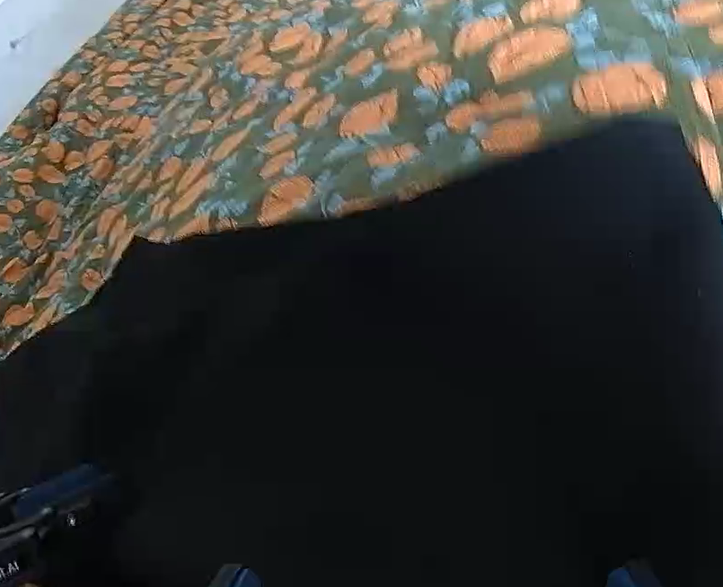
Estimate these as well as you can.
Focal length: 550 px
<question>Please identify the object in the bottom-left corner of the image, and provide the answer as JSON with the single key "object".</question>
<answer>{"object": "part of a gripper"}</answer>
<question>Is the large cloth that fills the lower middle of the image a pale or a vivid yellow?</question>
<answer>The cloth is not yellow; it is black.</answer>
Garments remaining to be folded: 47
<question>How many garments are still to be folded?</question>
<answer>47 garments</answer>
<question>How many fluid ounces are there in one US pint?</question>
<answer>16 US fluid ounces</answer>
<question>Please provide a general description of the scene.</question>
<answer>A large piece of black fabric lies across a surface covered with a green textile patterned in orange and blue. Parts of a gripper are visible along the bottom edge, and a pale area appears in the upper-left corner.</answer>
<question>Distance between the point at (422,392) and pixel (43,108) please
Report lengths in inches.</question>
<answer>My estimate is 50.5 inches.</answer>
